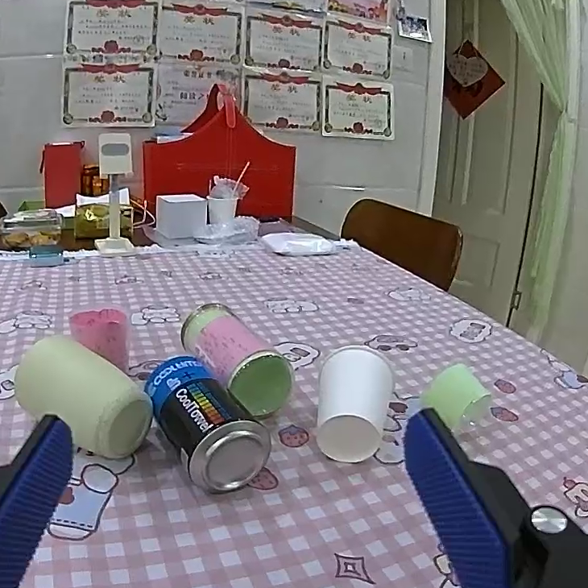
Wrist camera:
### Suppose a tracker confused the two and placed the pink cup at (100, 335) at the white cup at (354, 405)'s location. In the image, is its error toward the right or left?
right

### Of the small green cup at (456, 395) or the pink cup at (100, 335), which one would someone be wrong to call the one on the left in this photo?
the small green cup

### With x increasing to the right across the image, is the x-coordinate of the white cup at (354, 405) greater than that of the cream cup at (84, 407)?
yes

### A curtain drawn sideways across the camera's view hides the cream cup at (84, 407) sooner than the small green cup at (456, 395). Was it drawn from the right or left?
left

